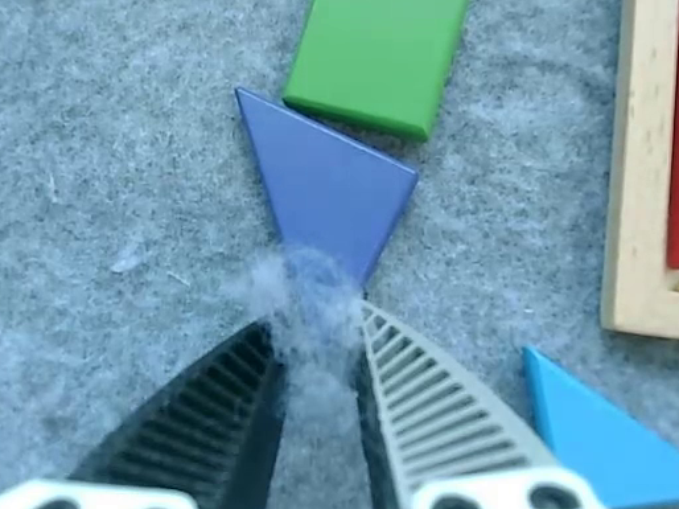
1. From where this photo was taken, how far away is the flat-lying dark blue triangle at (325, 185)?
13.0 cm
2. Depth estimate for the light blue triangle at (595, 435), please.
12.0 cm
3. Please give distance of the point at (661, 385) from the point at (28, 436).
14.0 cm
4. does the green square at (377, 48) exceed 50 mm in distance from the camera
yep
